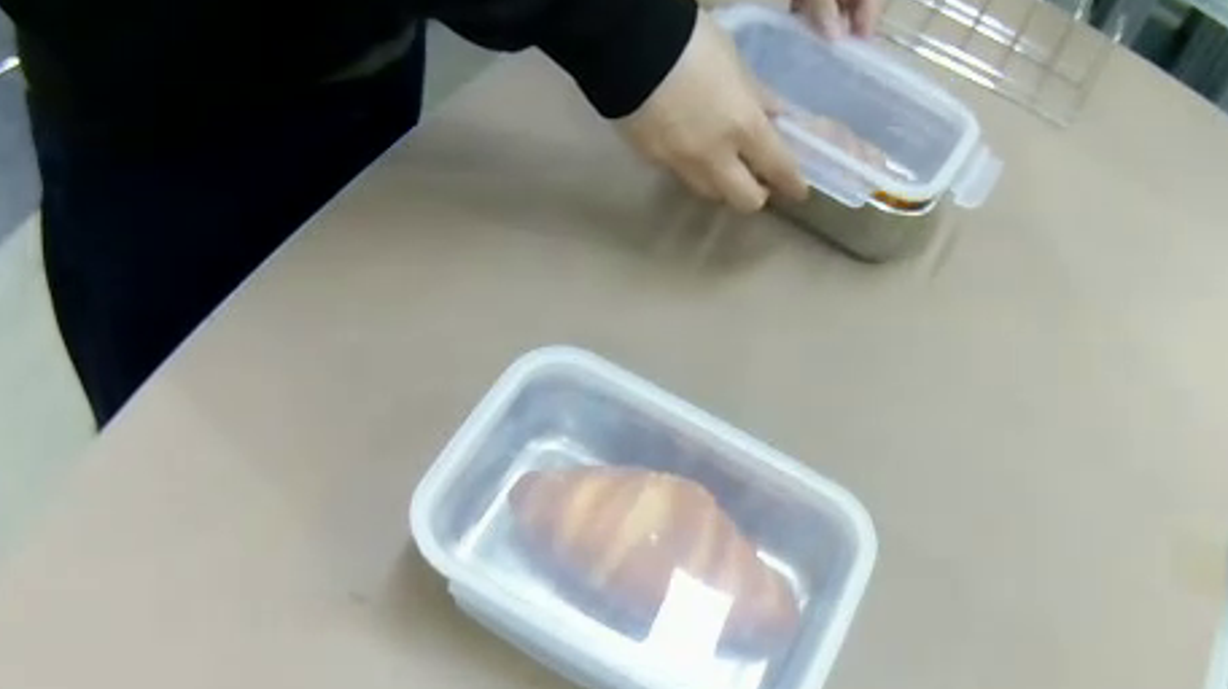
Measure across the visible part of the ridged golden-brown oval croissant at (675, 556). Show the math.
Actual size ≈ 12.8 cm
Endpoints: (517, 529), (780, 574)
Size in pixels = √((780 − 517)² + (574 − 529)²) = 267 px
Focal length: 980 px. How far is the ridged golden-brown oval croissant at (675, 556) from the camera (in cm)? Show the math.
Distance from the camera = focal length × actual size ÷ size in pixels = 980 × 12.8 ÷ 267 = 47.0 cm
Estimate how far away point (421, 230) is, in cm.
55.8
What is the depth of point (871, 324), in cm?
59.4
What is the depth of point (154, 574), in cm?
42.2
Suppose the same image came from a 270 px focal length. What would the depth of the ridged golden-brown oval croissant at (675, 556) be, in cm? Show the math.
Distance from the camera = focal length × actual size ÷ size in pixels = 270 × 12.8 ÷ 267 = 12.9 cm
